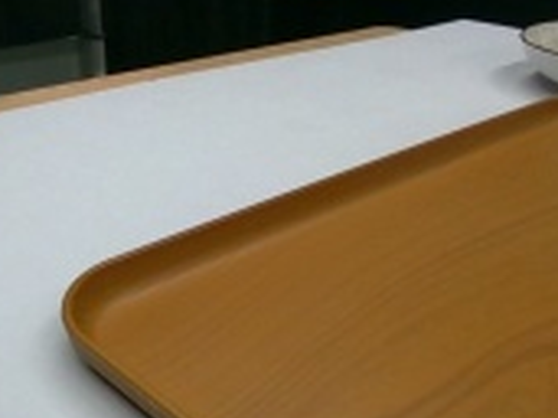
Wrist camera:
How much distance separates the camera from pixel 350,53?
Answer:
607 millimetres
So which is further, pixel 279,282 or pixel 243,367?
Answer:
Pixel 279,282
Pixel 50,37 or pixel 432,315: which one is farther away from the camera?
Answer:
Pixel 50,37
